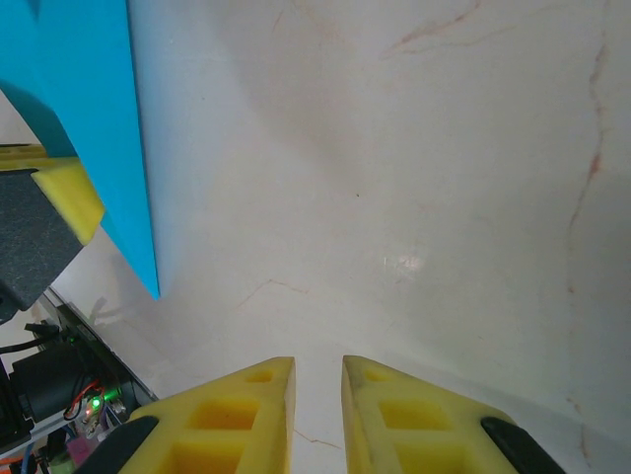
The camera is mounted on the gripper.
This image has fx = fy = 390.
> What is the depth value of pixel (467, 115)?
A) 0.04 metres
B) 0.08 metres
B
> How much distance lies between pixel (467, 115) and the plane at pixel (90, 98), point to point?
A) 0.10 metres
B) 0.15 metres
B
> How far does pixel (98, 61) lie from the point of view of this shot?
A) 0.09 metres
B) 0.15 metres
B
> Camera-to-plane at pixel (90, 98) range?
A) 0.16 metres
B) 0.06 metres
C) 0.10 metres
A
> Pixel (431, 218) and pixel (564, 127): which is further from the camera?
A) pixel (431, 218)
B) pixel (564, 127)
A
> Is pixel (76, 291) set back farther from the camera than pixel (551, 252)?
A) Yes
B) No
A
